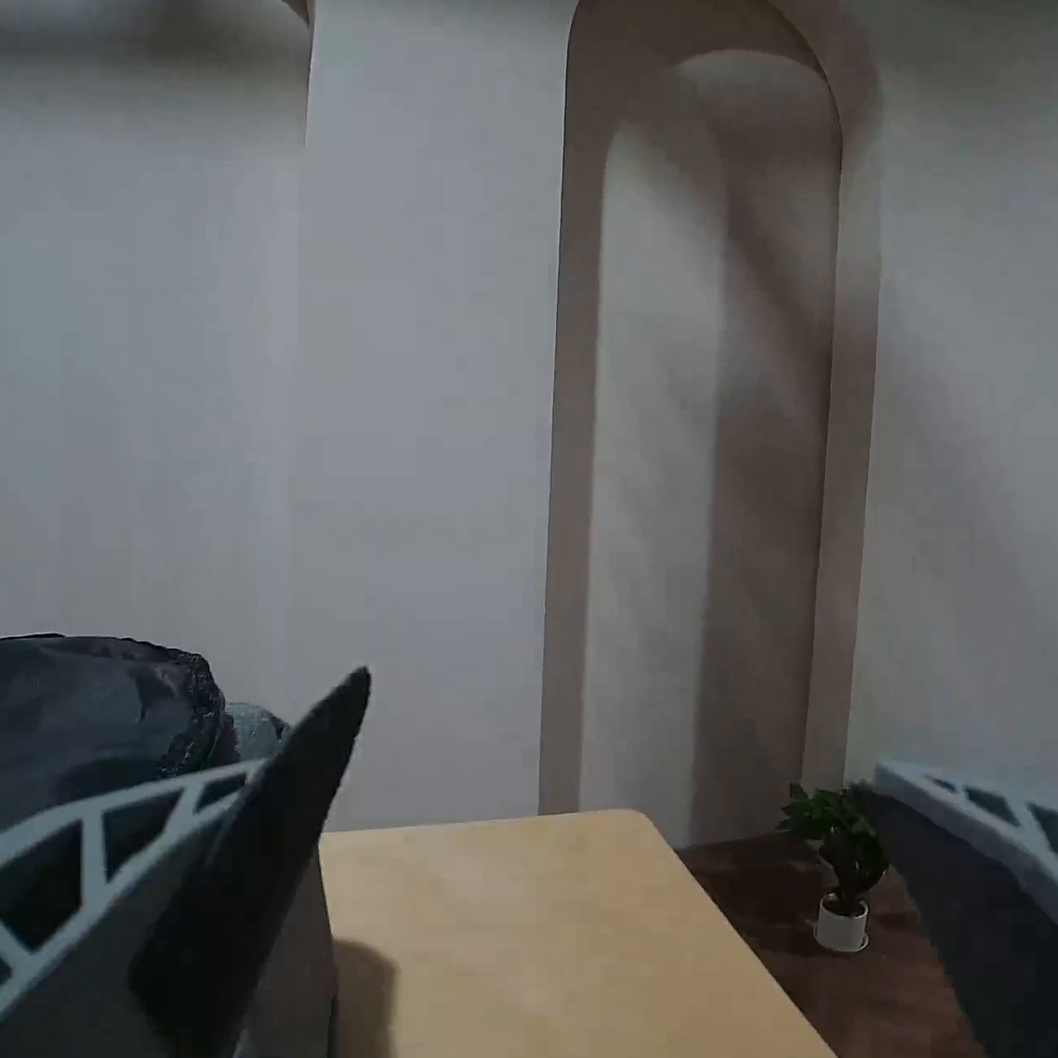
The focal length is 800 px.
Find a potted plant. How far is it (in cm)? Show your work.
Pixel: (830, 822)
Edges: (815, 791), (866, 944)
Size in pixels = √((866 - 815)² + (944 - 791)²) = 161 px
Actual size ≈ 34.1 cm
Depth = focal length × actual size / size in pixels = 800 × 34.1 / 161 = 169.4 cm
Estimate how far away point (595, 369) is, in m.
1.827
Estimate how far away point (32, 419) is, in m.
1.459
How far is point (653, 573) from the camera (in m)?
1.935
